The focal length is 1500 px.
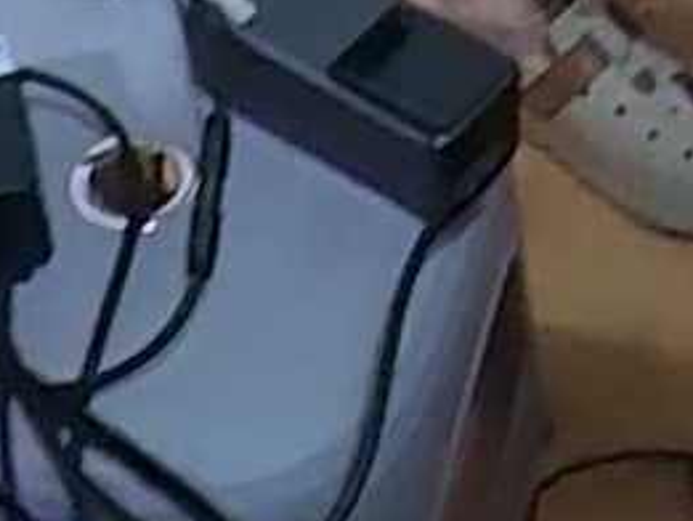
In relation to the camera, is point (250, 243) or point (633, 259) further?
point (633, 259)

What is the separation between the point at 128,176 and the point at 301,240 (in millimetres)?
76

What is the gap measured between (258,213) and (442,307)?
8.1 cm

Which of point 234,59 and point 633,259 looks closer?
point 234,59

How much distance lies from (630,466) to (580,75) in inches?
10.24

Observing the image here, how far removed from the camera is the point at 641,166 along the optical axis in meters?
0.950

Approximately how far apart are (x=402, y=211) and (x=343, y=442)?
93mm

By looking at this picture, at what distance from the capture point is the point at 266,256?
570 millimetres

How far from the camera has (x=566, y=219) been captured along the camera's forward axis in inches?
38.96

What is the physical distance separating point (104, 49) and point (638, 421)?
1.239 ft

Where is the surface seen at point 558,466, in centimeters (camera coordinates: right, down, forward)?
(11.9, 11.6, 84.3)

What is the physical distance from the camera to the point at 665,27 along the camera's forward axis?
1104 millimetres

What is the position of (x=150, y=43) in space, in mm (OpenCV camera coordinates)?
(-78, -87, 617)

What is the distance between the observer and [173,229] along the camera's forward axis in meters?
0.585

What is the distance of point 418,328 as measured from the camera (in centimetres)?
54.5

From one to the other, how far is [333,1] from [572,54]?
1.335ft

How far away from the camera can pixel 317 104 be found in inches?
22.05

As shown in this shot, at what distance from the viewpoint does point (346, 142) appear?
0.569 metres

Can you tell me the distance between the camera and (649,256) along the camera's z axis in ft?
3.179

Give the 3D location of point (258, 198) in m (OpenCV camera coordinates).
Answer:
(-0.033, -0.024, 0.587)
